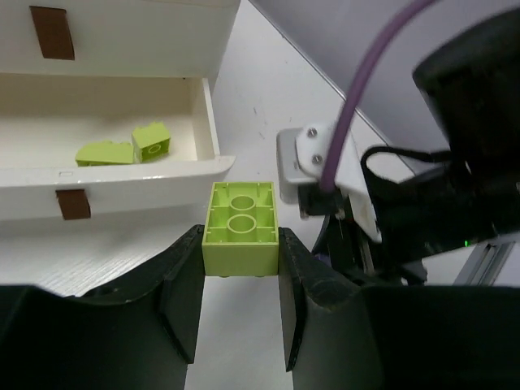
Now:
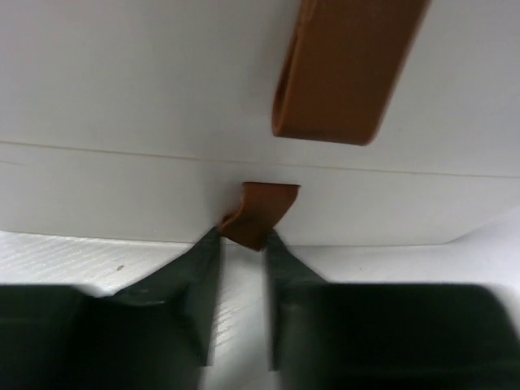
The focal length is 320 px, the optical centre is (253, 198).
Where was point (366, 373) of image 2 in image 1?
on the gripper
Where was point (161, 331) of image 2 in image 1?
on the gripper
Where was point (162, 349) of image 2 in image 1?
on the gripper
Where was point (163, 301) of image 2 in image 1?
on the gripper
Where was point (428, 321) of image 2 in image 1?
on the gripper
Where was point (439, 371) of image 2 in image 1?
on the gripper
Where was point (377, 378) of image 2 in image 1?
on the gripper
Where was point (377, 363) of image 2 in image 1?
on the gripper
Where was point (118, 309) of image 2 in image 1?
on the gripper
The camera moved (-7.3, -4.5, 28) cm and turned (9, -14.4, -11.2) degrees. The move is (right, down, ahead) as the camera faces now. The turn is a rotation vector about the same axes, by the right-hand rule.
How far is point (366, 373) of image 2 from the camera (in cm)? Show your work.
In image 1: it moves with the camera, so can't triangulate
Estimated depth ~ 2.9 cm
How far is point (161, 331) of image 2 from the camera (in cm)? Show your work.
In image 1: it moves with the camera, so can't triangulate
Estimated depth ~ 5.9 cm
